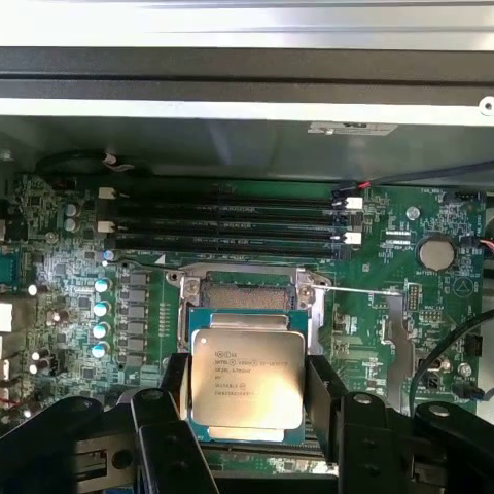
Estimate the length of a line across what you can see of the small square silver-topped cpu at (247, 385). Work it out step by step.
Real span: about 3.4 cm
Edges: (246, 427), (249, 330)
Apparent span = sqrt((249 - 246)^2 + (427 - 330)^2) = 97 px
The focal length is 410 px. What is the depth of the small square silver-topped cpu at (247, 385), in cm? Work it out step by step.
Depth = focal length * real span / apparent span = 410 * 3.4 / 97 = 14.4 cm
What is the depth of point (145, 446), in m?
0.082
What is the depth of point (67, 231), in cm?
26.8
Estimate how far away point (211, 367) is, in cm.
14.2
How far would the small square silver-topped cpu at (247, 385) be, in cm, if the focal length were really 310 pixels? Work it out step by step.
Depth = focal length * real span / apparent span = 310 * 3.4 / 97 = 10.9 cm
